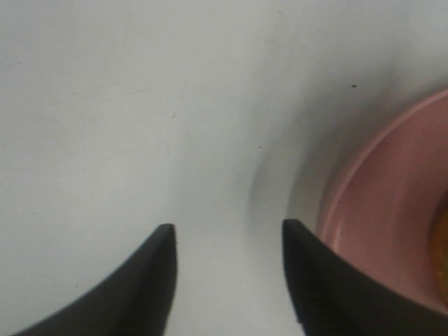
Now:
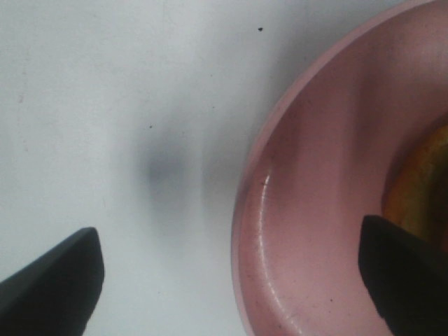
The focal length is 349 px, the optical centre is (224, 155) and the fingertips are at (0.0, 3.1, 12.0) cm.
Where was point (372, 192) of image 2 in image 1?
[420, 228]
